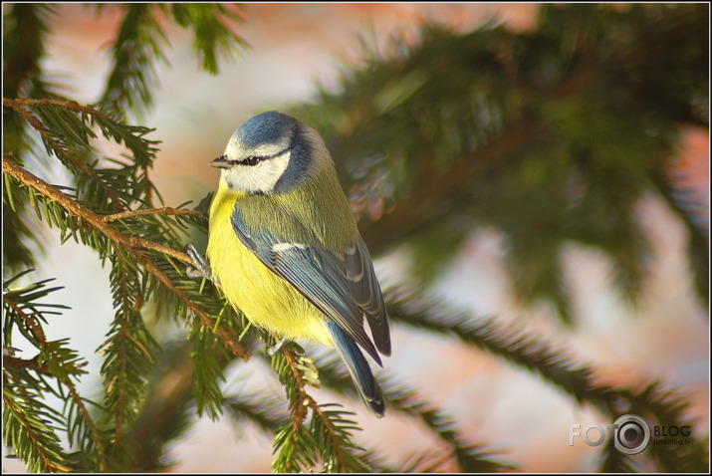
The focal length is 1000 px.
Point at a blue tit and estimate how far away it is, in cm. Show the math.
Location: (297, 246)
Endpoints: (240, 126), (374, 413)
Apparent span = √((374 - 240)² + (413 - 126)²) = 317 px
Real span ≈ 10.5 cm
Depth = focal length × real span / apparent span = 1000 × 10.5 / 317 = 33.1 cm
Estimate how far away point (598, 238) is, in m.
0.433
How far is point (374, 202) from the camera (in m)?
0.387
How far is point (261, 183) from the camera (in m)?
0.346
